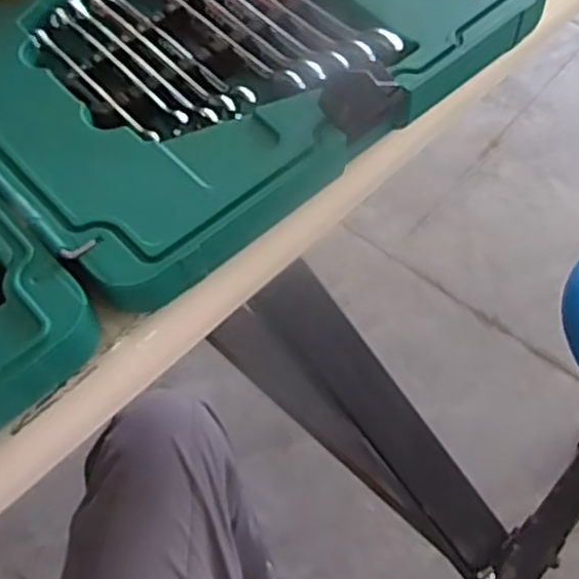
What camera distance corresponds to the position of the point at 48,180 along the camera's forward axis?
1.372 ft

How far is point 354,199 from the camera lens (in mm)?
476

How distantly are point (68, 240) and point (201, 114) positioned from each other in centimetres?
12.1

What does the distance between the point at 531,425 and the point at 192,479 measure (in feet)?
2.313

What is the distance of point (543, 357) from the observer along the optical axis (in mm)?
1209

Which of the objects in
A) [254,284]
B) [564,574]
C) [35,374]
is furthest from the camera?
[564,574]

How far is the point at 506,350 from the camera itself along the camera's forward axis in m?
1.211

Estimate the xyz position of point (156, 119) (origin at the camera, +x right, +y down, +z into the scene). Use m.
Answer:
(-0.082, -0.107, 0.459)

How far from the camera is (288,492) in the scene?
1123 mm

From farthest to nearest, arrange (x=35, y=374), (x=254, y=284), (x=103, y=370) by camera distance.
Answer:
(x=254, y=284) > (x=103, y=370) > (x=35, y=374)

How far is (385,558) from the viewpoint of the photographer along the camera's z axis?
1.042m

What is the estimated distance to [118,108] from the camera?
18.19 inches

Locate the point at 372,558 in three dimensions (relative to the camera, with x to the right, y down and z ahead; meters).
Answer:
(0.125, 0.398, 1.045)

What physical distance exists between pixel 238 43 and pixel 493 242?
932 mm

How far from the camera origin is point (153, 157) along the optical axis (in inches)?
16.83

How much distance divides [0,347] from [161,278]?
0.084 m

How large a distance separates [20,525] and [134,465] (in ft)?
1.964

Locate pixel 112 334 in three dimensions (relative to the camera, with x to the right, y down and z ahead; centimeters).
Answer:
(-9.9, 2.5, 41.4)

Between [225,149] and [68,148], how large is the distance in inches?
3.62

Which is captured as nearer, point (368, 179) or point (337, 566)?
point (368, 179)

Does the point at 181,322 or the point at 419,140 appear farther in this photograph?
the point at 419,140

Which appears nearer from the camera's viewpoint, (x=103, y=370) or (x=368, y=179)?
(x=103, y=370)

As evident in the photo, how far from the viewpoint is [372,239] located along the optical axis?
1365mm
